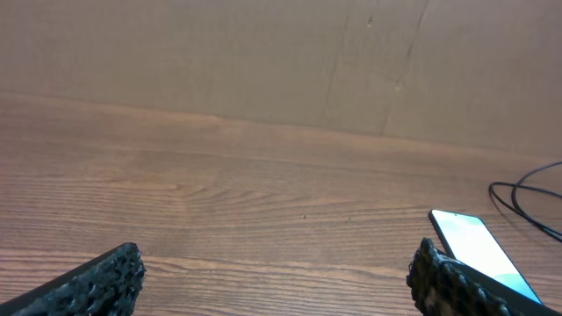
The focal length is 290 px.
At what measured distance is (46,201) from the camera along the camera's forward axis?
32.5 centimetres

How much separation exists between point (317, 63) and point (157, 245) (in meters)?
0.445

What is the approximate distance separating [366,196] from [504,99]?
470 millimetres

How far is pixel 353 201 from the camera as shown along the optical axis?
1.371 ft

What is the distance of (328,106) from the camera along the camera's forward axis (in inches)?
24.49

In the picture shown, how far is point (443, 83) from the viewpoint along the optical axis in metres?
0.615

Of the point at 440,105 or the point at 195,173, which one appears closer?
the point at 195,173

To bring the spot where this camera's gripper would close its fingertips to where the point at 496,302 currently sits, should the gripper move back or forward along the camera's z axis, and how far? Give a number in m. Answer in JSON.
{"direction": "back", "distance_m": 0.034}

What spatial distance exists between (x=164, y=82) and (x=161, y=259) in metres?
0.401

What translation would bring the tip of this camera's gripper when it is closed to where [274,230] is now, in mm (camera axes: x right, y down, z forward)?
(-8, 53, 248)

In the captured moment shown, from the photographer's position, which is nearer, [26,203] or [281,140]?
[26,203]

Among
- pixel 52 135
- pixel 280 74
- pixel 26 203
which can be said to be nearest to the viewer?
pixel 26 203

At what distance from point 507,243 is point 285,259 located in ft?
1.045

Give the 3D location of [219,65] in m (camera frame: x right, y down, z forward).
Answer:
(-0.122, -0.184, 0.564)

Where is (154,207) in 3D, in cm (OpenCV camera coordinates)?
(-15.3, 5.9, 34.4)

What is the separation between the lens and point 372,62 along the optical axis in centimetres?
58.3

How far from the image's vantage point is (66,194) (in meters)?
0.340

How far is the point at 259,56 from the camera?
561 mm

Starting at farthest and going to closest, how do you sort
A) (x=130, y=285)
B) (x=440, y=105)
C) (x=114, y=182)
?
1. (x=440, y=105)
2. (x=114, y=182)
3. (x=130, y=285)

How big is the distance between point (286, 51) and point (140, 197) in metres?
0.380

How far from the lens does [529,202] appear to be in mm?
497

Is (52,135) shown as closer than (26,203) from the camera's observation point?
No

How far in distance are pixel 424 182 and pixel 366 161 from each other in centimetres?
10.5

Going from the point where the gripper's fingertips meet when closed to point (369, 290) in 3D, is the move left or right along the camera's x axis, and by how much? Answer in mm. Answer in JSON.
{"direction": "right", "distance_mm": 91}

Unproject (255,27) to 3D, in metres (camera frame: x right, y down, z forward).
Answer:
(-0.049, -0.247, 0.536)

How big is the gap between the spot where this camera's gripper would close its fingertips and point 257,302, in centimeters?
19.4

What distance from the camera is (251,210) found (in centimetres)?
36.8
